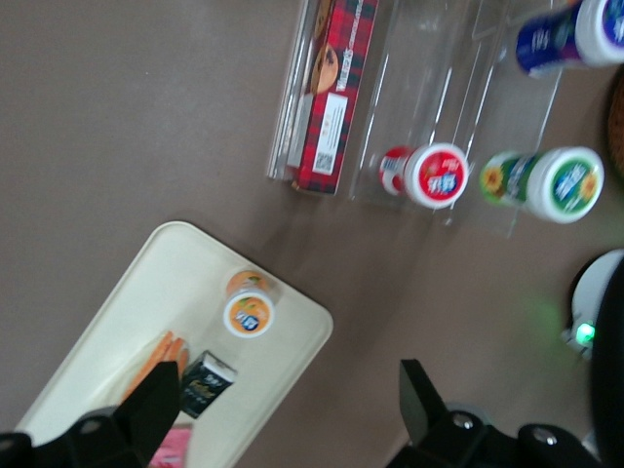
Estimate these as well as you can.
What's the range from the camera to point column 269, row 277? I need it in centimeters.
48.3 centimeters

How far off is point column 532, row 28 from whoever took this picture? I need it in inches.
12.4 inches

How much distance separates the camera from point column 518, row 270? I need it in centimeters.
57.5 centimeters

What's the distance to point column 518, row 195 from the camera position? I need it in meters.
0.308 meters

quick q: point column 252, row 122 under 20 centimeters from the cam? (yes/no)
No

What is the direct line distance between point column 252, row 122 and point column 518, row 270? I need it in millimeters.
450 millimeters

